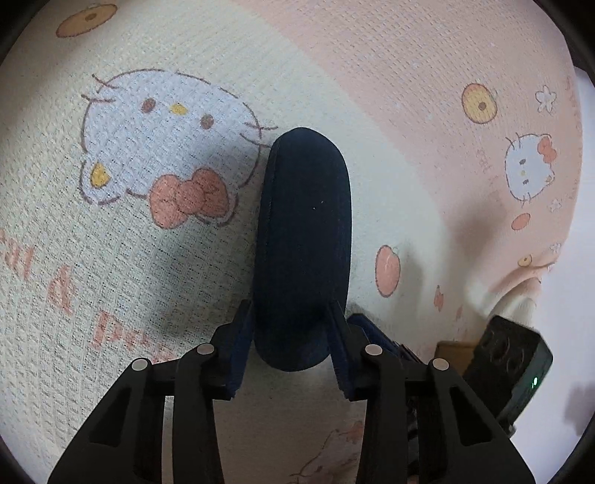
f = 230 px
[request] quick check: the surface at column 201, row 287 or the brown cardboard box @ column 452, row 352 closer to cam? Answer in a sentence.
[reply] Between the brown cardboard box @ column 452, row 352 and the surface at column 201, row 287, the nearer to the camera turns out to be the surface at column 201, row 287.
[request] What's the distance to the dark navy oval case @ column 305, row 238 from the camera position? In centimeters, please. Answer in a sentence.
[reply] The range from the camera to the dark navy oval case @ column 305, row 238 is 12.5 cm.
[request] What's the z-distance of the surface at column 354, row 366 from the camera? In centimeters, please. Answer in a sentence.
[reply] The surface at column 354, row 366 has a depth from the camera of 7.3 cm.
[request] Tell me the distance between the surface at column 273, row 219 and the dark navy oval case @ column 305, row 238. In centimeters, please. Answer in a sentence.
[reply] The surface at column 273, row 219 and the dark navy oval case @ column 305, row 238 sit about 2.0 cm from each other.
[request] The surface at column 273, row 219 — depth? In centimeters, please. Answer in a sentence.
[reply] From the viewpoint of this photo, the surface at column 273, row 219 is 12.1 cm away.
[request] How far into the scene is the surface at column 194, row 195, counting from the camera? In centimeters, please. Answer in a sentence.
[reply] Measured from the camera, the surface at column 194, row 195 is 11.8 cm away.
